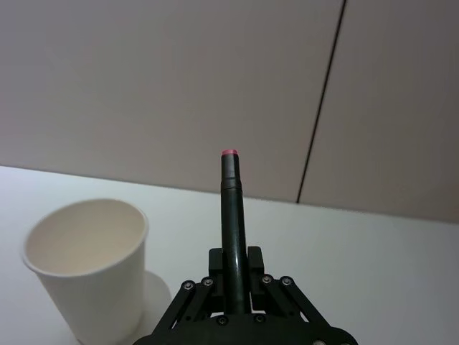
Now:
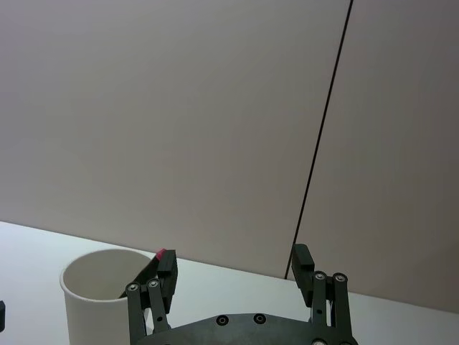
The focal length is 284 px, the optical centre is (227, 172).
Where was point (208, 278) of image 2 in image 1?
[212, 209]
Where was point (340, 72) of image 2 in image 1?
out of view
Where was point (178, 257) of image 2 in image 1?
[179, 189]
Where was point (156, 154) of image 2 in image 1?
[133, 74]
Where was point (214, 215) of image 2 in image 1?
[212, 140]
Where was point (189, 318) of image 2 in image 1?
[192, 255]
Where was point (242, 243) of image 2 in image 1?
[246, 169]
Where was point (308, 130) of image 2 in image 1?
[323, 20]
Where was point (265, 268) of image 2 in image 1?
[274, 193]
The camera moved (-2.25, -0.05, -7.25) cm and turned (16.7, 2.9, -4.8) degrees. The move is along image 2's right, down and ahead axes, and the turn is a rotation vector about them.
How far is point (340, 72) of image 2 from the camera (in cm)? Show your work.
Match in image 1: out of view, so can't triangulate
Depth ≈ 41.2 cm
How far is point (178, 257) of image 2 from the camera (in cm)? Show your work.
Match in image 1: (179, 189)
Lens distortion: small
Without the rotation = (179, 189) rotated by (-16.7, -2.9, 4.8) degrees = (156, 271)
Shift in x = 156 − 178 = -22 px
Pixels from centre = 156 − 227 = -71 px
Depth = (focal length × move right − pixels from centre × move ahead) ÷ shift = (284 × (-2.25) − (-71) × (-7.25)) ÷ (-22) = (-639 − 514.75) ÷ (-22) = -1153.75 ÷ (-22) = 52.4 cm
